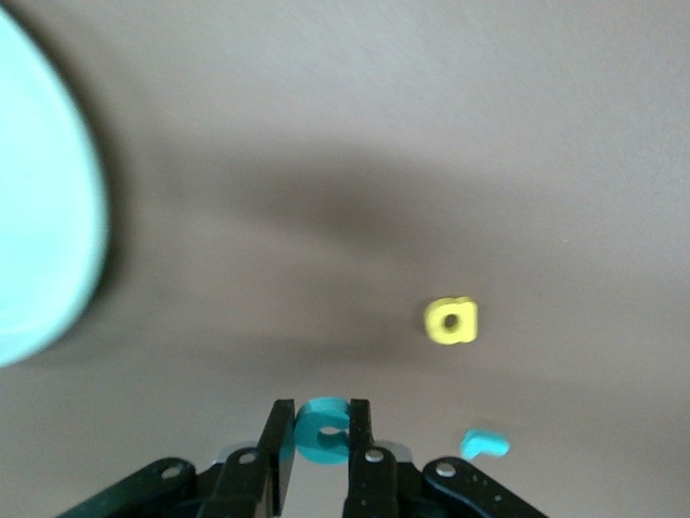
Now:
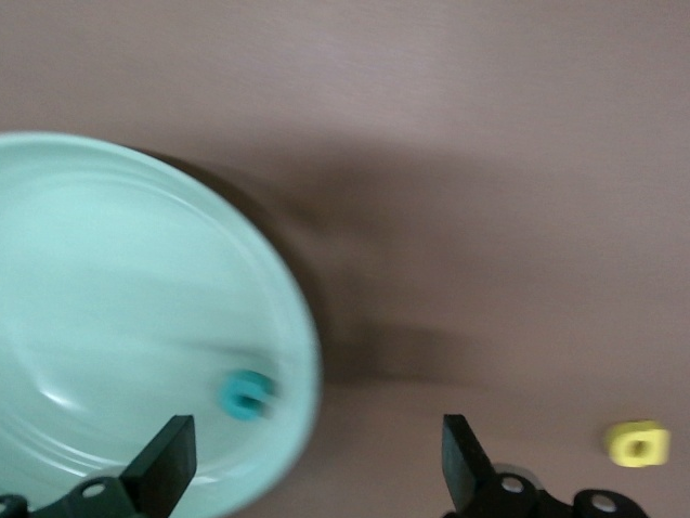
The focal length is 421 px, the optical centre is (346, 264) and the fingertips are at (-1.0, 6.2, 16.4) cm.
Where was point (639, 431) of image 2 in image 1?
[453, 304]
